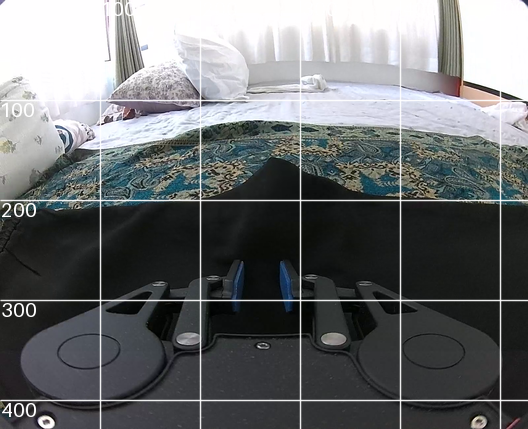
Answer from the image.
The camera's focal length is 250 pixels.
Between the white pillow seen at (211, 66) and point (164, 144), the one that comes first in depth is point (164, 144).
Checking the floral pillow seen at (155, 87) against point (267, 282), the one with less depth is point (267, 282).
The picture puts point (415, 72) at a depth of 1.251 m.
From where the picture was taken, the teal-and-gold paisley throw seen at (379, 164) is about 0.303 m away.
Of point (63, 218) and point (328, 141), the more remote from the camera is point (328, 141).
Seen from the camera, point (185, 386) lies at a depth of 0.042 m.
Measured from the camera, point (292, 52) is 1.312 m away.
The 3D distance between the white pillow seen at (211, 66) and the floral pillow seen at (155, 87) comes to 0.252 m.
